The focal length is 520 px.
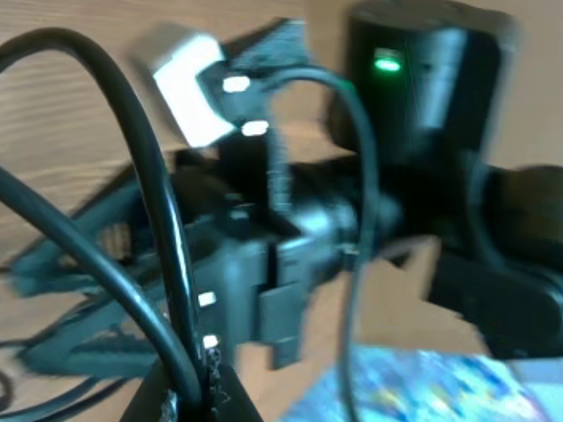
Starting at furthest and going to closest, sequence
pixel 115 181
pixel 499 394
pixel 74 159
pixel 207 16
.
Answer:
1. pixel 499 394
2. pixel 207 16
3. pixel 74 159
4. pixel 115 181

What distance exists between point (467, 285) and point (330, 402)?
989 millimetres

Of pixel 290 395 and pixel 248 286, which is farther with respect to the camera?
pixel 290 395

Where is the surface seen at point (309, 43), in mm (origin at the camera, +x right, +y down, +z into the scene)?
(48, -309, 974)

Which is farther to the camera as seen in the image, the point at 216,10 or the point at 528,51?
the point at 528,51

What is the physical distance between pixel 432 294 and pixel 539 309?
0.04 m

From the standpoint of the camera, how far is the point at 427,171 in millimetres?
249

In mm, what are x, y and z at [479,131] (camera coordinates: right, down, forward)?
(80, -33, 230)

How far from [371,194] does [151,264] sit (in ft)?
0.37

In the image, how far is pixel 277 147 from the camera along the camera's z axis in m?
0.20

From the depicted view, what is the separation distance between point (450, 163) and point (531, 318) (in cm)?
7.2

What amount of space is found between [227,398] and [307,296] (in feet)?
0.43

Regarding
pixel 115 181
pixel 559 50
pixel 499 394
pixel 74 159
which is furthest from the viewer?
pixel 499 394

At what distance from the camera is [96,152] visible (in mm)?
528

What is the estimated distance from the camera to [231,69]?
0.587ft

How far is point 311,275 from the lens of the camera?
20.3 centimetres

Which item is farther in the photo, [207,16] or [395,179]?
[207,16]

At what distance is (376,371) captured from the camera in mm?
1085

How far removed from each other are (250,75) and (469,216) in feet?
0.38

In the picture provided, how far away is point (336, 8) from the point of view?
93.6cm

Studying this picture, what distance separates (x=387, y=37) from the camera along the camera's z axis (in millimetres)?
217

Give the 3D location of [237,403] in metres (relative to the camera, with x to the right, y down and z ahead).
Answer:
(-0.007, 0.028, 0.075)

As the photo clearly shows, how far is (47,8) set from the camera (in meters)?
0.49
